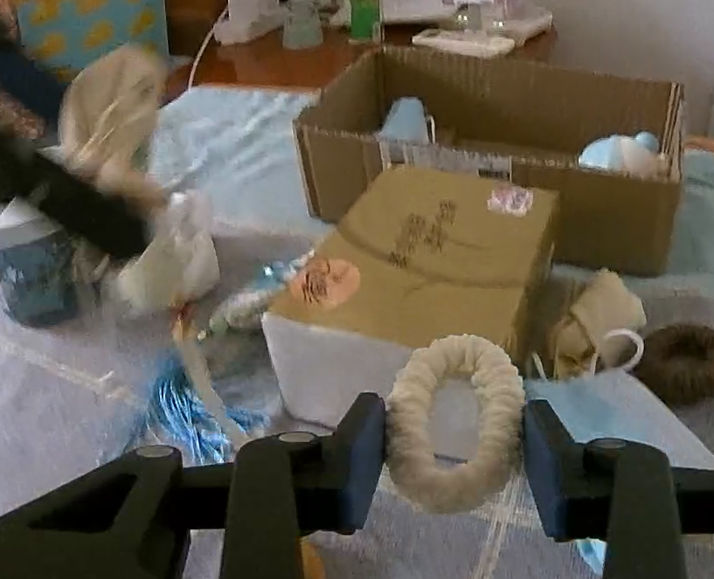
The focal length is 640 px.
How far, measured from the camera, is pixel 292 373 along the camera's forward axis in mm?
268

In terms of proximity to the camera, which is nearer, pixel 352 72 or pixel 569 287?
pixel 569 287

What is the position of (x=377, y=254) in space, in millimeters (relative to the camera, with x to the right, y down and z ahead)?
(8, -15, 277)

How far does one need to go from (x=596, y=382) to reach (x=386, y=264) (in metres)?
0.098

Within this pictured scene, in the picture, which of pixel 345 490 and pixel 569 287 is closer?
pixel 345 490

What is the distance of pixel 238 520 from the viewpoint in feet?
0.243

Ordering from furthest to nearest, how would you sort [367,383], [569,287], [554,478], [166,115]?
[166,115] > [569,287] > [367,383] > [554,478]

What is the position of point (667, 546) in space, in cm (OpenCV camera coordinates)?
(3.3, 2.9, 6.2)

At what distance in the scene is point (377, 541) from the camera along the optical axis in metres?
0.235

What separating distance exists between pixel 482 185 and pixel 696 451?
0.169 metres

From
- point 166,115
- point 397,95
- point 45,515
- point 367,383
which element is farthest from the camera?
point 166,115

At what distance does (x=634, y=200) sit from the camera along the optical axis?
0.312 m

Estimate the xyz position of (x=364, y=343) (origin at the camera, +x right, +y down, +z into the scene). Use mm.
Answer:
(3, 20, 241)

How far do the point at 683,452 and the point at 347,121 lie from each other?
314mm

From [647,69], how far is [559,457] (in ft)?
3.337

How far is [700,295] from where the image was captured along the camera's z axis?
1.032 ft

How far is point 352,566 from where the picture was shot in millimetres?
226

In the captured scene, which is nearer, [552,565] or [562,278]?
[552,565]

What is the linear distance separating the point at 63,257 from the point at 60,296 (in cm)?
2.4

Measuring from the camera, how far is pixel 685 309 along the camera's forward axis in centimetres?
30.8

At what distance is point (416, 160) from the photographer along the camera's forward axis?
353 mm

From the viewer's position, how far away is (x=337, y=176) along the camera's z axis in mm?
386

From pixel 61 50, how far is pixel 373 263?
0.835m
